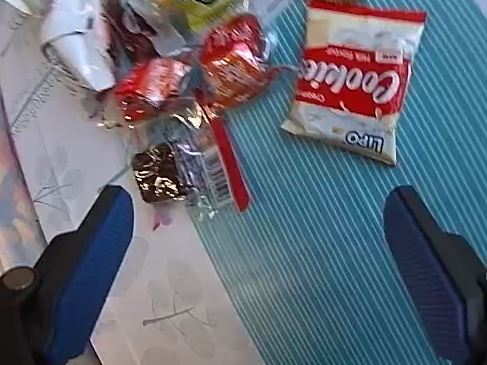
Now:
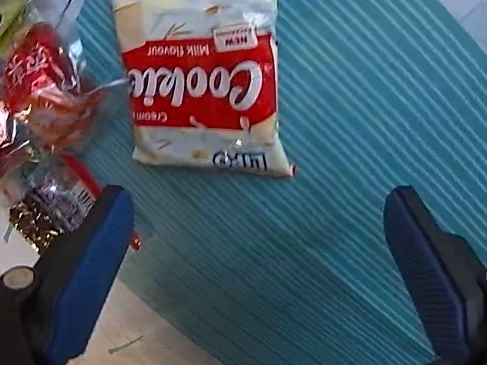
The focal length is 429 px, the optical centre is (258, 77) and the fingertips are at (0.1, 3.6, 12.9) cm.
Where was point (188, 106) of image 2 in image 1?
[342, 94]
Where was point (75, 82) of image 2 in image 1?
[264, 56]
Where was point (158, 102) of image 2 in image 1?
[322, 86]
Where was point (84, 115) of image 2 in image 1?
[260, 82]
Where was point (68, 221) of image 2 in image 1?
[188, 176]
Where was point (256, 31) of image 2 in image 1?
[403, 55]
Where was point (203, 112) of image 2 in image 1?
[351, 100]
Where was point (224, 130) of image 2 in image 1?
[362, 115]
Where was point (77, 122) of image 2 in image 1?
[252, 86]
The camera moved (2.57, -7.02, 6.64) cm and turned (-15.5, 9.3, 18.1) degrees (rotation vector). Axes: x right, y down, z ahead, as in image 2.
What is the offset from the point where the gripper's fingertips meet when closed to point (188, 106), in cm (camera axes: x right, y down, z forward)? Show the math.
In image 1: (342, 94)
Lens distortion: small
Corrected for the turn = (342, 94) rotated by (15.5, -9.3, -18.1) degrees = (256, -38)
Shift in y = -38 - 106 = -144 px
Pixels from centre = -38 - 77 = -115 px
Depth = (focal length × move down - pixels from centre × move ahead) / shift = (429 × (-7.02) - (-115) × 6.64) / (-144) = (-3011.58 - (-763.6)) / (-144) = -2247.98 / (-144) = 15.6 cm
Right of the camera = (x - centre x) × depth / focal length = (188 - 258) × 15.6 / 429 = -2.5 cm
Down from the camera = (y - centre y) × depth / focal length = (106 - 77) × 15.6 / 429 = 1.1 cm
Offset = (right, down, depth) - fingertips = (-2.5, 1.1, 15.6) - (0.1, 3.6, 12.9) = (-2.6, -2.5, 2.7) cm
Would closing now pinch that exact spot? no
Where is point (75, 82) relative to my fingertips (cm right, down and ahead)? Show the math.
In image 1: (264, 56)
Lens distortion: large, but it has little effect on this depth
Corrected for the turn = (264, 56) rotated by (15.5, -9.3, -18.1) degrees = (167, -54)
Shift in y = -54 - 82 = -136 px
Pixels from centre = -54 - 77 = -131 px
Depth = (focal length × move down - pixels from centre × move ahead) / shift = (429 × (-7.02) - (-131) × 6.64) / (-136) = (-3011.58 - (-869.84)) / (-136) = -2141.74 / (-136) = 15.7 cm
Right of the camera ≈ -7.2 cm
Down from the camera ≈ 0.2 cm
Offset = (right, down, depth) - fingertips = (-7.2, 0.2, 15.7) - (0.1, 3.6, 12.9) = (-7.3, -3.4, 2.8) cm
Would closing now pinch that exact spot? no
